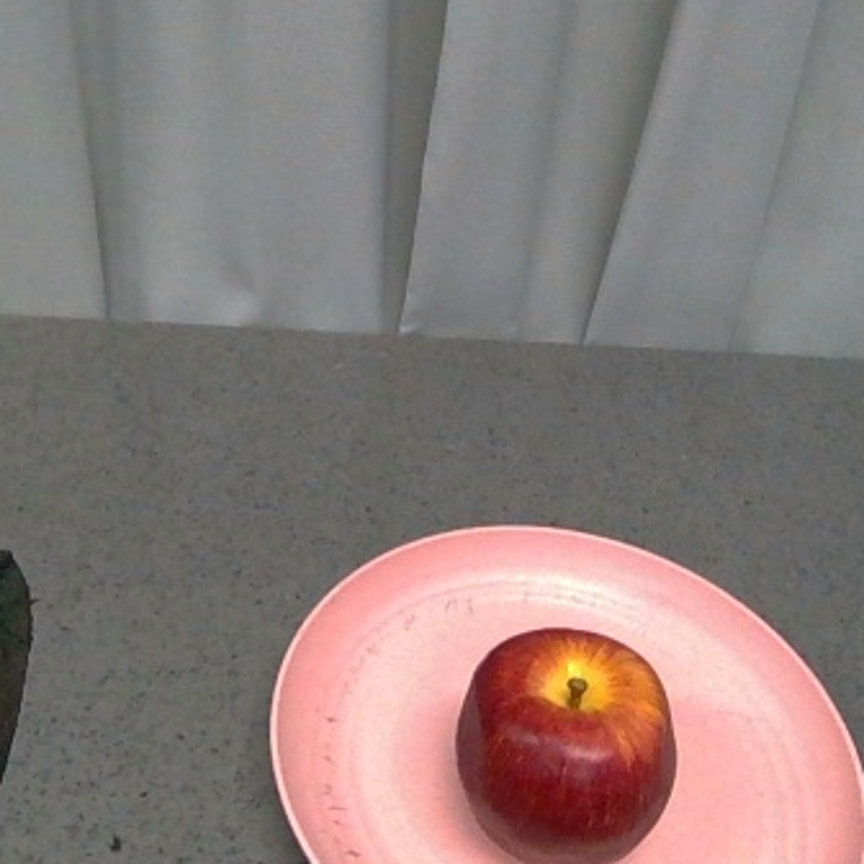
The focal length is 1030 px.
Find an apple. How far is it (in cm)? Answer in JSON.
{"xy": [567, 744], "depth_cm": 33.7}
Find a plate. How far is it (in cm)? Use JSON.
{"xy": [765, 847], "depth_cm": 38.4}
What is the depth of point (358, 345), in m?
0.69
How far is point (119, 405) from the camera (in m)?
0.62
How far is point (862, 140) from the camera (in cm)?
62.7
